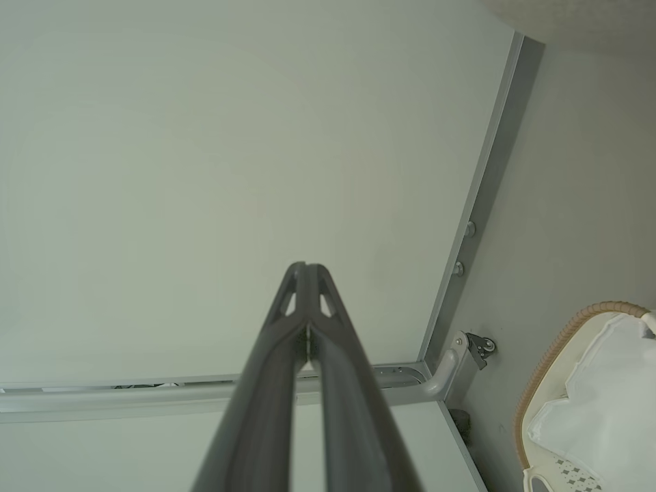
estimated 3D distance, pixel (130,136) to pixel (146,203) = 13 centimeters.
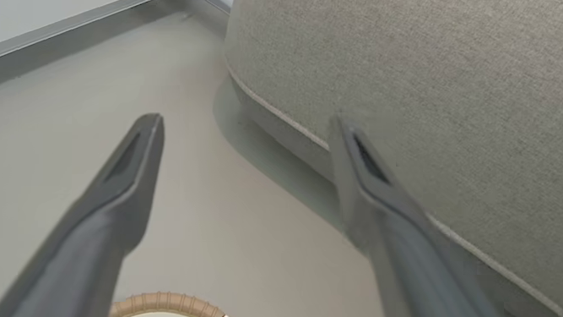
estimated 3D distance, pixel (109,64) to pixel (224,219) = 30 centimeters.
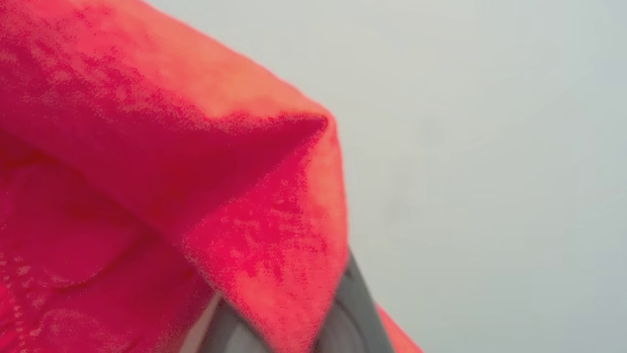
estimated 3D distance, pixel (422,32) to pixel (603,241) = 30 centimeters.
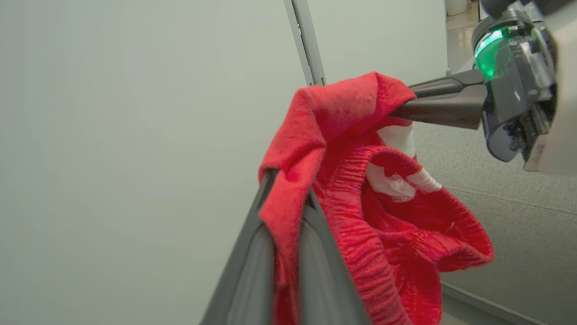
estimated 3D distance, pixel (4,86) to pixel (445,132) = 82 centimeters.
